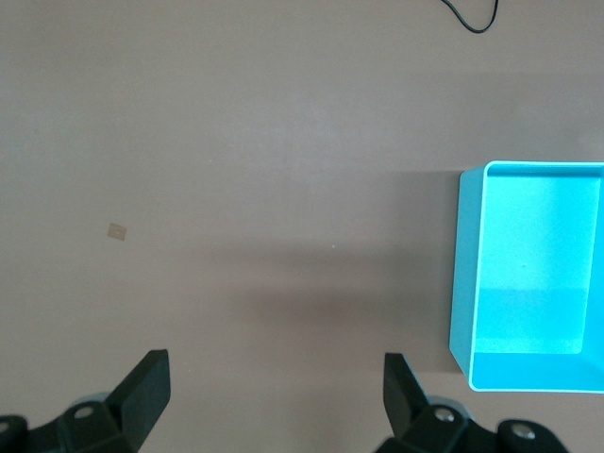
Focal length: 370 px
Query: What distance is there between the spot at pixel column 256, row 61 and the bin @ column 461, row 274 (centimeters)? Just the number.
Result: 45
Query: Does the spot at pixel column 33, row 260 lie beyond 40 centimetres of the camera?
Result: Yep.
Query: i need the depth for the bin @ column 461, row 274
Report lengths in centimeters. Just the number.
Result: 55
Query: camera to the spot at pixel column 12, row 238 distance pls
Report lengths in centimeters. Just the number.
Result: 60
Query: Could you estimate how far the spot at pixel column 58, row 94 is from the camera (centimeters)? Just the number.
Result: 57
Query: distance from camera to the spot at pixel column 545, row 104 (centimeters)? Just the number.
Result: 56
